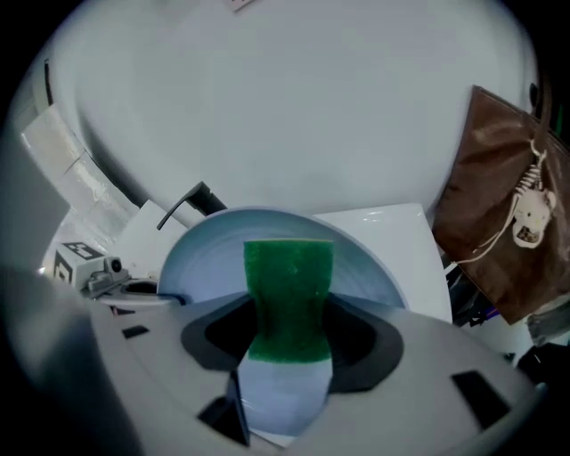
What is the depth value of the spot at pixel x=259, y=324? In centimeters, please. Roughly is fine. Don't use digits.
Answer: Nine centimetres.
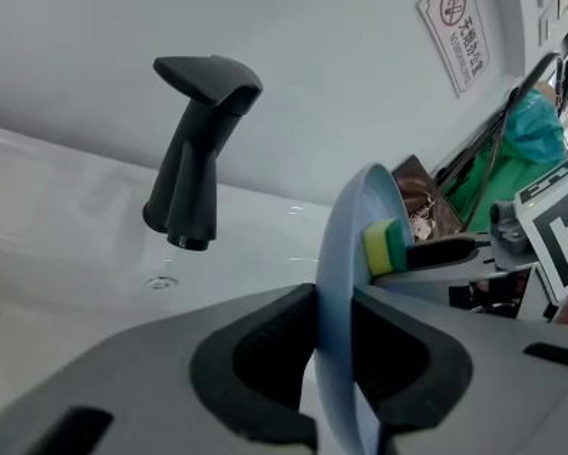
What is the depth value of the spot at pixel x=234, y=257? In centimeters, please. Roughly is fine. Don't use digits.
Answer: Twenty-eight centimetres.
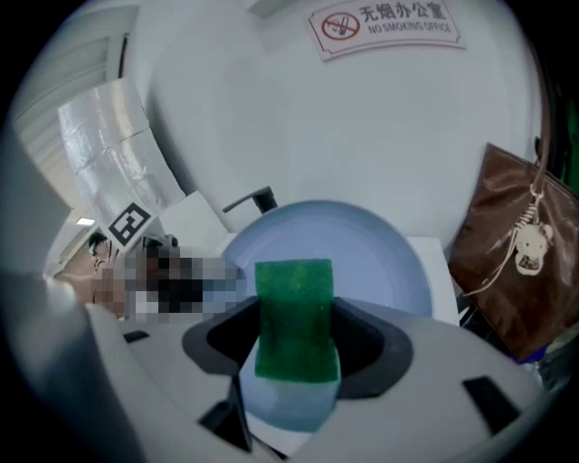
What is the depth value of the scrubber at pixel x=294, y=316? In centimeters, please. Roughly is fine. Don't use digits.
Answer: Nine centimetres.
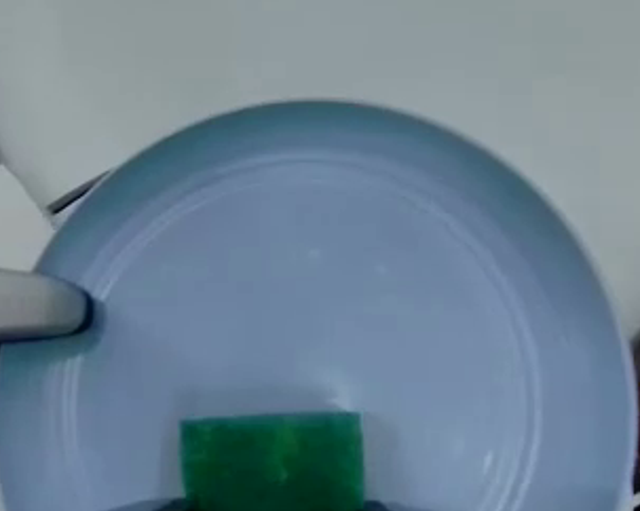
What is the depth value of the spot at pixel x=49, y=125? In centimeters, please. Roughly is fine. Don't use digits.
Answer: Thirty-five centimetres.
